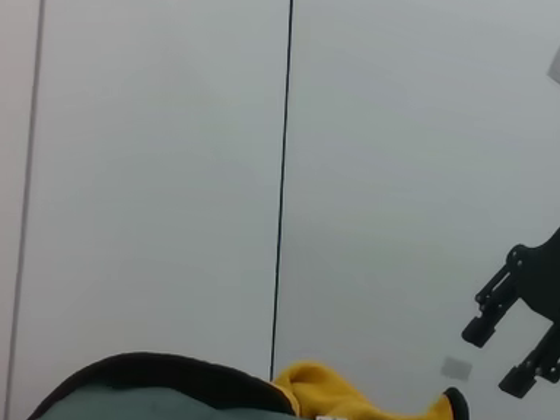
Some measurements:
Question: Tell me how far into the scene the surface at <333, 50> sits, measured from the camera. Use centimetres. Just the number.
Answer: 93.0

Question: Is the surface at <85, 91> nearer than 100 centimetres to the camera or not?
Answer: yes

Question: How far back from the lens is the surface at <197, 117>? Use centimetres. Just the number.
Answer: 77.3

